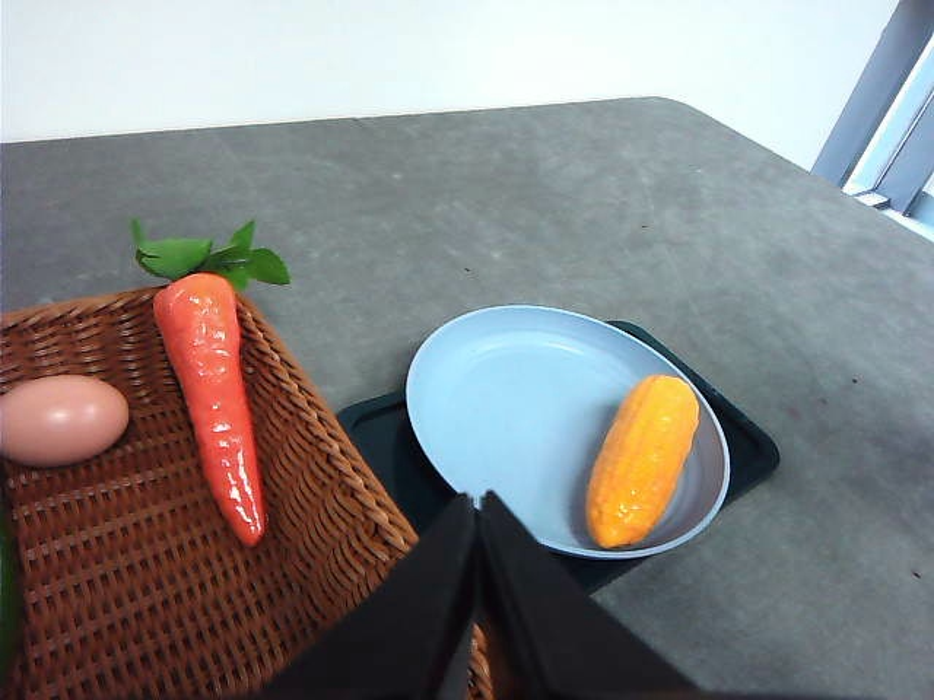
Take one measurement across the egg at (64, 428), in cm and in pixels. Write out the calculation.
Physical span ~ 4.3 cm
Edge pixels: (64, 375), (64, 465)
Apparent span = 465 - 375 = 90 px
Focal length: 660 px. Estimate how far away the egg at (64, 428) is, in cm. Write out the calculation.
Distance = focal length * physical span / apparent span = 660 * 4.3 / 90 = 31.5 cm
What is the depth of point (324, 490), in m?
0.30
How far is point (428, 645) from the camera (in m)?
0.07
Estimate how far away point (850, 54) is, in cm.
122.4
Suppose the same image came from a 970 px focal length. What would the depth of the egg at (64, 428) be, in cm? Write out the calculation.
Distance = focal length * physical span / apparent span = 970 * 4.3 / 90 = 46.3 cm
